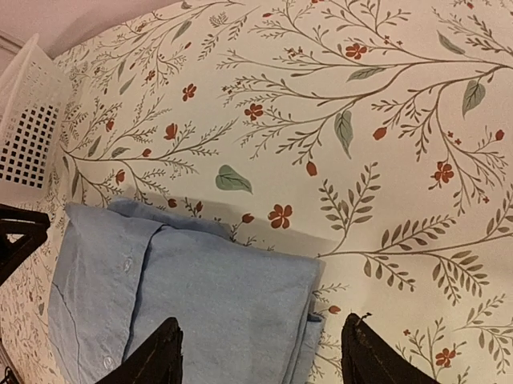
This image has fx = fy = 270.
- the cloth at pixel x=138, y=266 L/R: left
- the white button at pixel x=107, y=362 left/right from fingers (inches): 5 to the left
- end effector to the cloth at pixel x=138, y=266 axial (inches): 3
